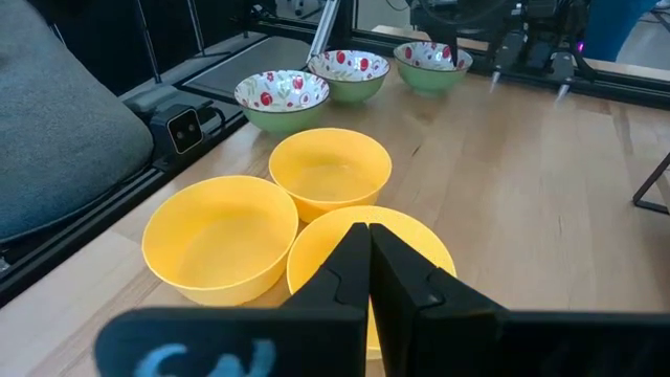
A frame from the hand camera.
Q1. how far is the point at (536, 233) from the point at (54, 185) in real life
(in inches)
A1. About 18 in, straight-line.

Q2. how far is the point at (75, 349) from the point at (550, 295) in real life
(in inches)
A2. About 14 in, straight-line.

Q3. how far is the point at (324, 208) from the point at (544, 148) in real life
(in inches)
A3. About 12 in, straight-line.

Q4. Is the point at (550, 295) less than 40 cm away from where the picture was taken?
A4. yep

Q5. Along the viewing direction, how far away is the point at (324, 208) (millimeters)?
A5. Depth: 277 mm.

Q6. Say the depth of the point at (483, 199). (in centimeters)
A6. The camera is 33 cm from the point at (483, 199).

